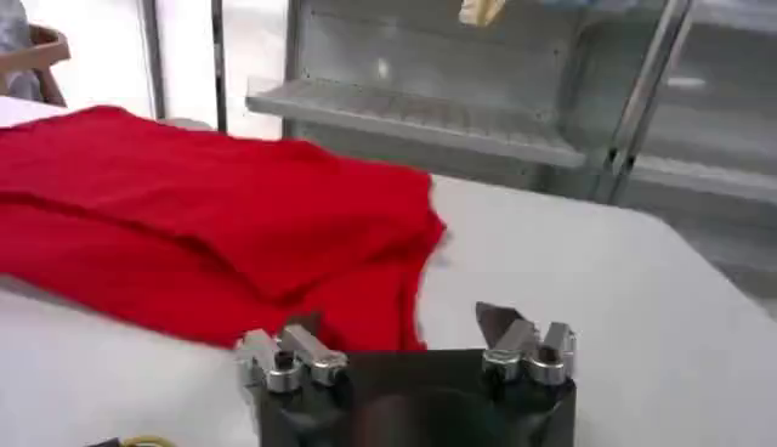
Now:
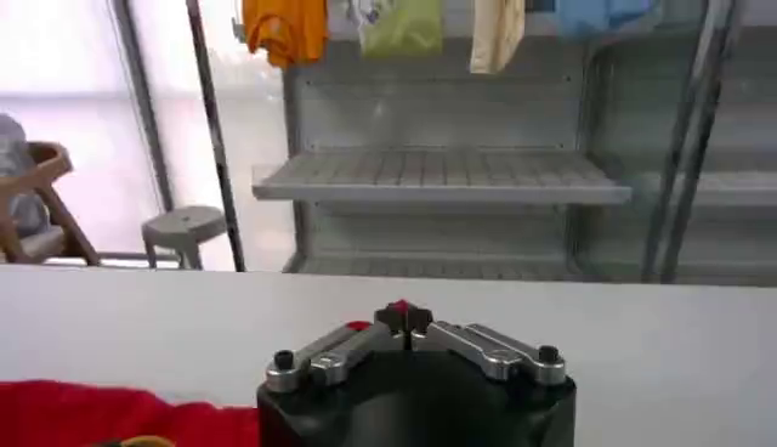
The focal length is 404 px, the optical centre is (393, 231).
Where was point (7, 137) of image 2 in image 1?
[8, 12]
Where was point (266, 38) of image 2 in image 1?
out of view
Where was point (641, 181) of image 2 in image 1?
[595, 153]
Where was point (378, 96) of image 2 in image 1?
[378, 37]
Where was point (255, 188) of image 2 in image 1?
[248, 99]
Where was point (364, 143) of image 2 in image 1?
[358, 81]
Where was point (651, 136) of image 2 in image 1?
[610, 111]
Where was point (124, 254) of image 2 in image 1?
hidden
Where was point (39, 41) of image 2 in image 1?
out of view
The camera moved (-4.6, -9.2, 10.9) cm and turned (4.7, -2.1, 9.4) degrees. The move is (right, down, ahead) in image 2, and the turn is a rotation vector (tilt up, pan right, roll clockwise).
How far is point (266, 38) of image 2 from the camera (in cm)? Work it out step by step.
Match in image 1: out of view, so can't triangulate
Depth by eye ~ 85.9 cm
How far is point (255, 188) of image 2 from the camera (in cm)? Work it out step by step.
Match in image 1: (248, 99)
Lens distortion: small
With the camera's turn undone = (248, 99) rotated by (-4.7, 2.1, -9.4) degrees = (251, 159)
Shift in y = 159 - 188 = -29 px
Pixels from centre = 159 - 231 = -72 px
Depth = (focal length * move down - pixels from centre * move ahead) / shift = (404 * (-9.2) - (-72) * 10.9) / (-29) = (-3716.8 - (-784.8)) / (-29) = -2932 / (-29) = 101.1 cm
